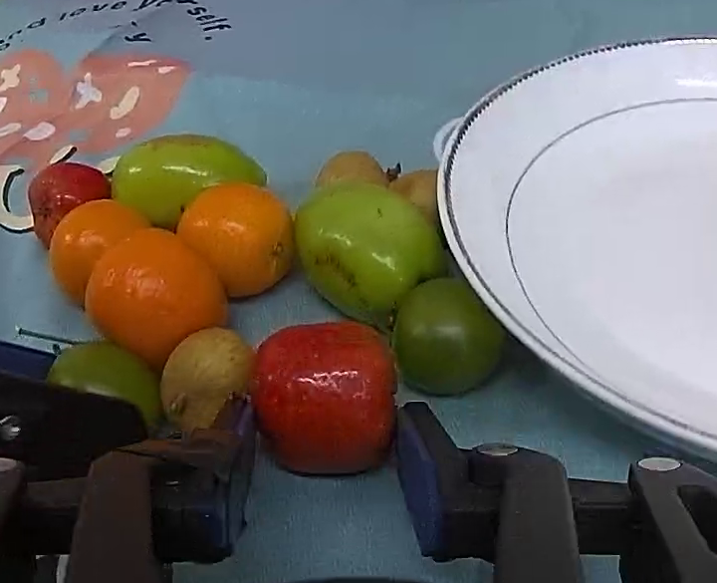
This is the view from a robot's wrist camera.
How far is point 443,170 from me, looking through this camera? Answer in centimeters. Format: JSON
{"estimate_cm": 20}

Camera distance of point 666,189? Answer in centimeters. Format: JSON
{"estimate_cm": 23}

Could you tell me how far apart point 443,170 and point 666,189 really are? Answer in centimeters. Format: JSON
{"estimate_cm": 8}

point 435,544 vs point 139,524, which is further away
Format: JSON
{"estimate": "point 435,544"}

Point 28,252 closer than 20 centimetres to the lens? Format: JSON
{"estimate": false}

Out of point 173,543 and point 340,535, which is closer in? Format: JSON
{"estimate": "point 173,543"}

